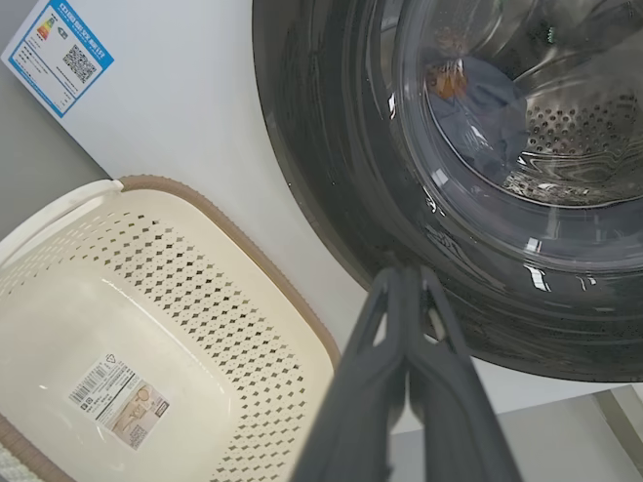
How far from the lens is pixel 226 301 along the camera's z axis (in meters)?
0.496

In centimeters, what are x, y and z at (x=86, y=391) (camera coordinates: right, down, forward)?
(-19.5, 12.6, 45.8)

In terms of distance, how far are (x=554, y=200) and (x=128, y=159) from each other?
39.1 centimetres

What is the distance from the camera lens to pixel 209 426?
516mm

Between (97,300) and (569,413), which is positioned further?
(569,413)

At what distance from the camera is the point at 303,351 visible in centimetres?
49.2

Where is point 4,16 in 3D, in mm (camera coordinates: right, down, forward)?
(-312, -225, 510)

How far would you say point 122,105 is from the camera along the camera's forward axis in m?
0.444

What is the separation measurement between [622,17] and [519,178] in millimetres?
144

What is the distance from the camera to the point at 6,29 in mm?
507

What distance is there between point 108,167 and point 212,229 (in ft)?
0.447

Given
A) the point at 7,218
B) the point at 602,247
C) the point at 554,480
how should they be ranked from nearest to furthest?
the point at 602,247 < the point at 7,218 < the point at 554,480

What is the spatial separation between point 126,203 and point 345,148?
187 millimetres

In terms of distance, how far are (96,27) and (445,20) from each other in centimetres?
28.0

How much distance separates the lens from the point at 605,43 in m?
0.293

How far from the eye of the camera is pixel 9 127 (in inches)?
19.30

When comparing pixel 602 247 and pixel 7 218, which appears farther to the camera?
pixel 7 218

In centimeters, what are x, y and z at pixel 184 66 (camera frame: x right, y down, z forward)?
(-10.7, -13.8, 39.2)

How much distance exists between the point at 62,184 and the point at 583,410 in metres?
1.305

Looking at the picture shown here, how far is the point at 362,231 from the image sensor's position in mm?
383

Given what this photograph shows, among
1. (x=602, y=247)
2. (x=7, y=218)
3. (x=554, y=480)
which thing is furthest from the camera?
(x=554, y=480)

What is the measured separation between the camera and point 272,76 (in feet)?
1.101
